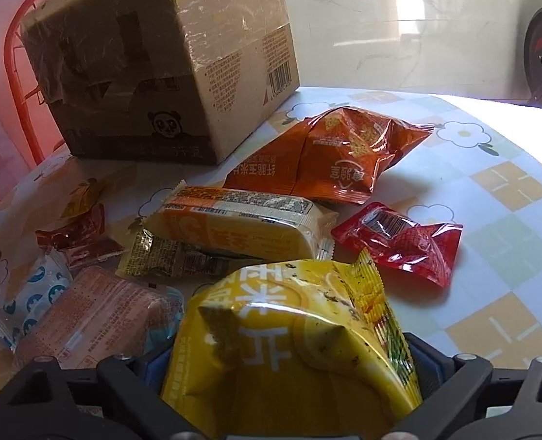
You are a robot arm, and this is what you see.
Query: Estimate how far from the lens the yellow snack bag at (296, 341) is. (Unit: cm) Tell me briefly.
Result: Depth: 9.4 cm.
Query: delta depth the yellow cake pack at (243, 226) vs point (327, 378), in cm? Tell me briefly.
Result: by 12.2 cm
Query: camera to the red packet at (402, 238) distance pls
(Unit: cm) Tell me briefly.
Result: 22.0 cm.
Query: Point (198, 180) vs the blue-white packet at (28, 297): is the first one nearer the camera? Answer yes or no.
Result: no
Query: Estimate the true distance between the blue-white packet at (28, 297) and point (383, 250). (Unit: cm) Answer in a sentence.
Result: That's roughly 25.0 cm.
